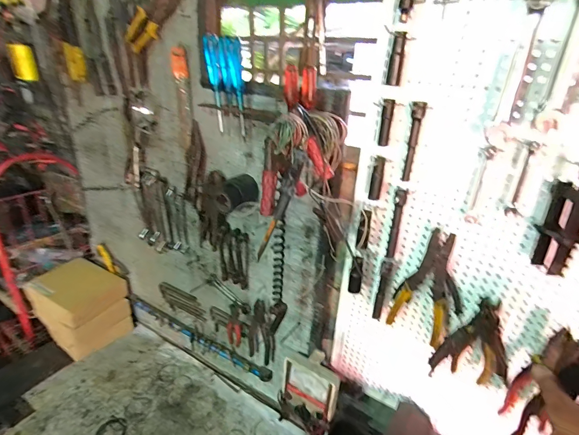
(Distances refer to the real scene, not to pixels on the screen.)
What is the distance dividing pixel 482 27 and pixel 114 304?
1356 mm

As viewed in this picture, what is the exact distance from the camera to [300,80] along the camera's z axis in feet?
2.016

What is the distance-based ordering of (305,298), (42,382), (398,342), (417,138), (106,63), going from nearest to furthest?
(417,138) < (398,342) < (305,298) < (106,63) < (42,382)

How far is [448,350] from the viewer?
60.7cm

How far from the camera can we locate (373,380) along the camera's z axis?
0.821 metres

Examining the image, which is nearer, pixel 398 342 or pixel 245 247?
pixel 398 342

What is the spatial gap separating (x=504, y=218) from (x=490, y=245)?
54mm

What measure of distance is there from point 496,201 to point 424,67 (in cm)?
23.7

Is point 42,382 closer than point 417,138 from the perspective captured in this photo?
No

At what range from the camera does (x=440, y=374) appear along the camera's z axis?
2.370 feet

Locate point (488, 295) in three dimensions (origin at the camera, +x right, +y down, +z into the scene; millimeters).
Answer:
(344, 135, 594)

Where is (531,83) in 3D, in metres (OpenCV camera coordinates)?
(0.333, -0.185, 0.474)

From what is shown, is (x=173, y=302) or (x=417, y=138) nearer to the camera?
(x=417, y=138)

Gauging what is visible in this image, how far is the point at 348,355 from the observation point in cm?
83.4

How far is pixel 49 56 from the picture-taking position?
1.057 m

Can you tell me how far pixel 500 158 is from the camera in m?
0.518

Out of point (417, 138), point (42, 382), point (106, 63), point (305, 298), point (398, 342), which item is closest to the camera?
point (417, 138)

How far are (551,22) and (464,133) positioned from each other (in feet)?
0.542

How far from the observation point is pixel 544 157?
0.490 metres

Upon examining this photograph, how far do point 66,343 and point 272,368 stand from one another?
0.776 meters

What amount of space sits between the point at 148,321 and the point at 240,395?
45.1 centimetres

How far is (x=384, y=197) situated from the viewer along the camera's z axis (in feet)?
2.124

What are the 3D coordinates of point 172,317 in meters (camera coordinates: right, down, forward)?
(-0.405, 0.343, 1.188)
